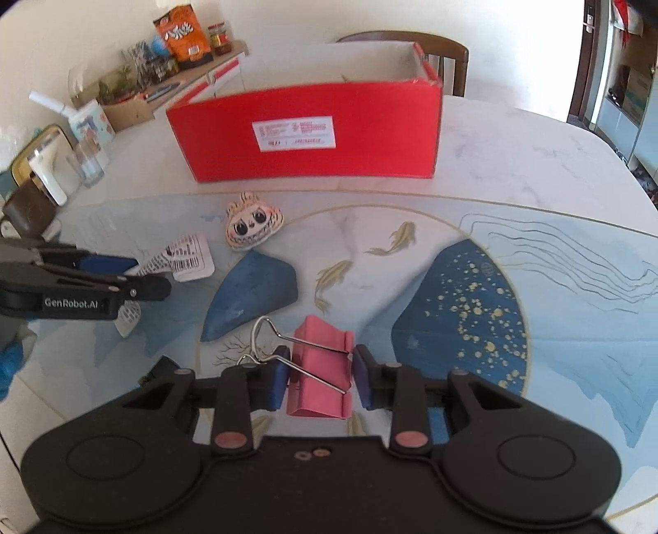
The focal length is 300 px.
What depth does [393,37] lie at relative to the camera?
2.486 feet

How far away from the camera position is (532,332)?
18.2cm

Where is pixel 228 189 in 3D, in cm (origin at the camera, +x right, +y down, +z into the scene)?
(-10.7, -10.3, 32.8)

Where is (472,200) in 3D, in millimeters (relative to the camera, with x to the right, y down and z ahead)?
(147, -78, 267)

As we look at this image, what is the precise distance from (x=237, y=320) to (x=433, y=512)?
20.5cm

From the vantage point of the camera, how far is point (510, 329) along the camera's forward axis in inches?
7.38

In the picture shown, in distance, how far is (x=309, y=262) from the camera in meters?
0.248

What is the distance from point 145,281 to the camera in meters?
0.180

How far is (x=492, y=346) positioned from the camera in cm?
18.3

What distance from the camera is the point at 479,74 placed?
810 millimetres

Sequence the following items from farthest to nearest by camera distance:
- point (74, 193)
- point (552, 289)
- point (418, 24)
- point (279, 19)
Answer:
point (279, 19) → point (418, 24) → point (74, 193) → point (552, 289)

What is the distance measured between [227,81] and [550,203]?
1.460 ft

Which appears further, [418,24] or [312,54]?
[418,24]

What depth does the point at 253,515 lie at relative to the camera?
0.123 feet

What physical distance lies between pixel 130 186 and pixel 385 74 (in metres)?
0.419

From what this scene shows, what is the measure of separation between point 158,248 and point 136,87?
85.8 cm

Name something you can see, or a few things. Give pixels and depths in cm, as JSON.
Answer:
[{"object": "small plush face toy", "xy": [253, 226], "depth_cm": 25.1}, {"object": "red box", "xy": [309, 136], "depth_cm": 27.1}, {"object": "pink binder clip", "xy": [323, 370], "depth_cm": 12.5}]

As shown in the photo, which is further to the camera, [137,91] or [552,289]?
[137,91]
